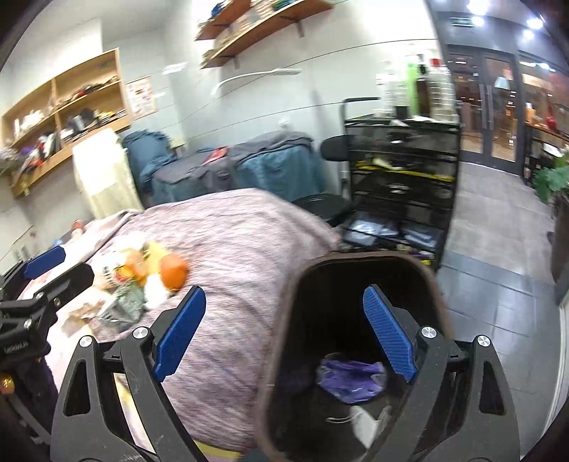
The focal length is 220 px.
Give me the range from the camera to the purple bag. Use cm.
37.1 cm.
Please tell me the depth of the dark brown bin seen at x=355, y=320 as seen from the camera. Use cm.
38.0 cm.
